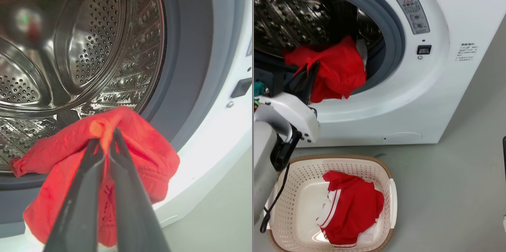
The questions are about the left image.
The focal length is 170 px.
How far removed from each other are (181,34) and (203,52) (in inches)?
1.32

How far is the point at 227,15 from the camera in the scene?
123 millimetres

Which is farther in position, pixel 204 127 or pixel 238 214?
pixel 238 214

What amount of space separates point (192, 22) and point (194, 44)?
20 mm

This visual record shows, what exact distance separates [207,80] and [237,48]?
36mm

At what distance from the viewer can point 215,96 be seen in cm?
18.7

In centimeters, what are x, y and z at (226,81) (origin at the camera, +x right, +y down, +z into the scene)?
(9.7, -4.4, 17.5)

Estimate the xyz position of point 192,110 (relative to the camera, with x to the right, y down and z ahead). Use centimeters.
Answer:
(7.5, -1.8, 20.6)

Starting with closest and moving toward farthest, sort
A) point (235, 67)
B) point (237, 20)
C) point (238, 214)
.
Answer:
point (237, 20) < point (235, 67) < point (238, 214)

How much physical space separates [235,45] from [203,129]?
11.0 cm

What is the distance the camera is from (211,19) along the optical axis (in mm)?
144

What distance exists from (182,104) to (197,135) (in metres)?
0.050

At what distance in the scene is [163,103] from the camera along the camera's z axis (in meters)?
0.248

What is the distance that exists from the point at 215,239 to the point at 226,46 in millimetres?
592

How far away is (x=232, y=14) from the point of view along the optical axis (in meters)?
0.122

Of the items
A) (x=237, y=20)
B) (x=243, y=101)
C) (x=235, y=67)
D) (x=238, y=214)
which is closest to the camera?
(x=237, y=20)

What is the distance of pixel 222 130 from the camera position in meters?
0.248

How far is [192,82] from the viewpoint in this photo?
0.639ft

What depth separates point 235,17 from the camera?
12.7 cm

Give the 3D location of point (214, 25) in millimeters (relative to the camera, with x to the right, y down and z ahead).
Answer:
(71, -82, 142)

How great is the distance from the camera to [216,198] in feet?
2.070

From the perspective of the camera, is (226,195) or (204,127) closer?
(204,127)

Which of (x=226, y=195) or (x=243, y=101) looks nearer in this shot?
(x=243, y=101)
